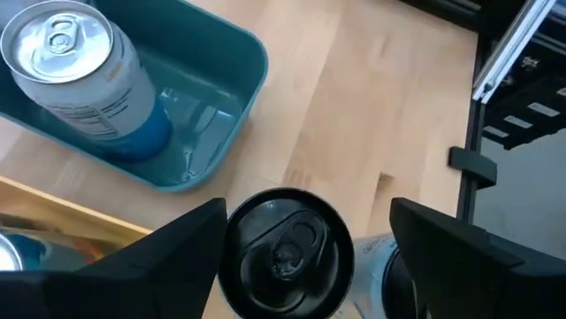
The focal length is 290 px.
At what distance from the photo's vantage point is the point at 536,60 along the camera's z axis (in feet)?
1.31

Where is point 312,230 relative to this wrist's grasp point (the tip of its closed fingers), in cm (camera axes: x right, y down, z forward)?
(0.1, 0.9, 0.7)

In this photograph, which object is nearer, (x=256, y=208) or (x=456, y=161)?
(x=256, y=208)

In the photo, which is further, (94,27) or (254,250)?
(94,27)

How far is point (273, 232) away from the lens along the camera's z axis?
0.373 feet

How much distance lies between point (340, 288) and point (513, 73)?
0.50 metres

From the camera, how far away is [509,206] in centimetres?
125.0

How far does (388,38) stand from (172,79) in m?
0.27

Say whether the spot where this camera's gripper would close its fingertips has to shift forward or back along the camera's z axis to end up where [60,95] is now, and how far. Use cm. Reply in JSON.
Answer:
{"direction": "forward", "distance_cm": 4.5}

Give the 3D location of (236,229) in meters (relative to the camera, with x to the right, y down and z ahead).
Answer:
(-0.019, 0.027, 0.113)

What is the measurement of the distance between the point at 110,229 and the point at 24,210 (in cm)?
7.8

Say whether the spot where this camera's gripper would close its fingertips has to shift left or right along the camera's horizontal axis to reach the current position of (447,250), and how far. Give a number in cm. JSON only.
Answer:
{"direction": "right", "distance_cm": 3.4}

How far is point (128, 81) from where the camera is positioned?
0.17 m

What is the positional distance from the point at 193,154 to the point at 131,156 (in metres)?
0.05

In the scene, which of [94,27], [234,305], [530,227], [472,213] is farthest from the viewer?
[530,227]

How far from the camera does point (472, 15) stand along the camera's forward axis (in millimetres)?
385

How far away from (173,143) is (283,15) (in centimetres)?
20.6

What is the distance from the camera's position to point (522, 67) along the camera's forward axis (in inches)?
16.50

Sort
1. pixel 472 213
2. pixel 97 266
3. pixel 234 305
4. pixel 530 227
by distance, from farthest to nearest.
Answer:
pixel 530 227 > pixel 472 213 > pixel 234 305 > pixel 97 266

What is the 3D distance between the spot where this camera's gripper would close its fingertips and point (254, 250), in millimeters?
27

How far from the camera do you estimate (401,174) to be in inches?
11.98

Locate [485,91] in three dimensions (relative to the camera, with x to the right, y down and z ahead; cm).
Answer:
(25.1, -8.8, 35.6)

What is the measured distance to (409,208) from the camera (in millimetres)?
97

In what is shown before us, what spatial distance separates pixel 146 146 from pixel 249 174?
0.309 ft

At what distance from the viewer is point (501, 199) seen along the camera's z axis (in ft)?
4.11

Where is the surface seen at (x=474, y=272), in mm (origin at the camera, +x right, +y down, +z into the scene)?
(46, 27, 68)

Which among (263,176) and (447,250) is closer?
(447,250)
